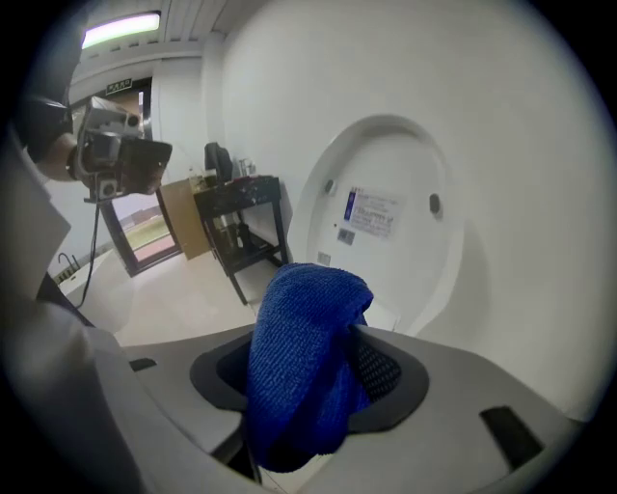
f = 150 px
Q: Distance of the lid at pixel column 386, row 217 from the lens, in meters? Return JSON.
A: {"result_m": 0.368}
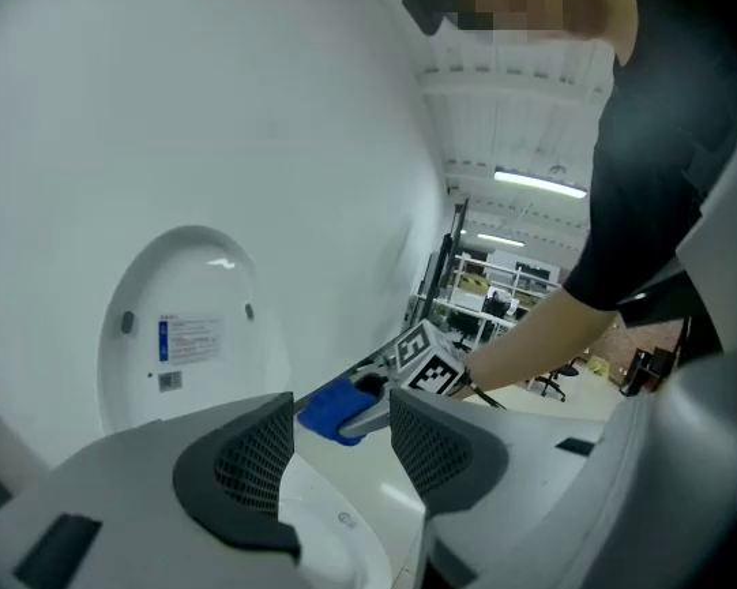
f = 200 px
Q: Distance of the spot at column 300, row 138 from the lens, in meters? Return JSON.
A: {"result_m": 0.683}
